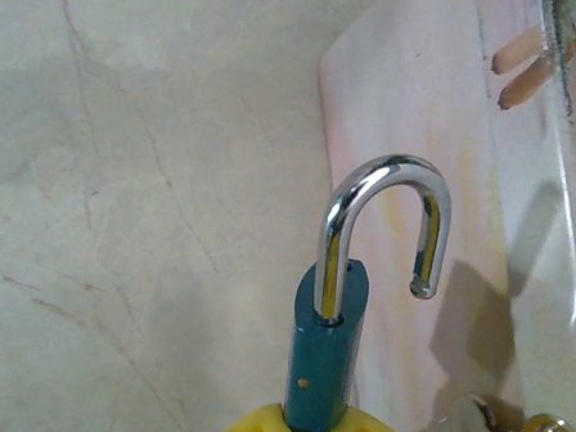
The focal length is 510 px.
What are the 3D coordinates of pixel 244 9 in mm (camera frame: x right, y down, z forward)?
(-13, -65, 164)

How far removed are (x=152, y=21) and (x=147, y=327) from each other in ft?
0.288

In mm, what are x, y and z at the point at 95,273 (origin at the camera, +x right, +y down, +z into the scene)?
(-50, 15, 132)

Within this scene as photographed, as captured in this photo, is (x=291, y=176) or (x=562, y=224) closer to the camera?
(x=562, y=224)

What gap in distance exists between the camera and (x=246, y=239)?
15.0 cm

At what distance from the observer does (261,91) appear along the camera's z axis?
0.527 ft

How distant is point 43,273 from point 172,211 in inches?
1.45

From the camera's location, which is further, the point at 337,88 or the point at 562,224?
the point at 337,88

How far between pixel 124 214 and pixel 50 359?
0.041m

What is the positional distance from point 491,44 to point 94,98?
0.101 meters

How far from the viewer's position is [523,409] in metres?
0.087

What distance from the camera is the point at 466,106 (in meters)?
0.104

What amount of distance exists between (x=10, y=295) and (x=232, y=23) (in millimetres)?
101

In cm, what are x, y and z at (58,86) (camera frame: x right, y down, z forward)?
(-6.1, -3.4, 13.8)

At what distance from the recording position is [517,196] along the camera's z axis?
3.57 inches

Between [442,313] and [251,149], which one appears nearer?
[442,313]

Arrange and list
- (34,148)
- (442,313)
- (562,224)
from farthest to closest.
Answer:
(34,148) > (442,313) > (562,224)

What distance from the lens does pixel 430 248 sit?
8.8cm

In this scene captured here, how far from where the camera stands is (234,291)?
0.146m

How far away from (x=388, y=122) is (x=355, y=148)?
0.060 ft

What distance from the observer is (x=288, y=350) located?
0.487 ft

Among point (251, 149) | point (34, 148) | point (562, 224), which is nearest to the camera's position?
point (562, 224)

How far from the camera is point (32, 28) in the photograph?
138mm
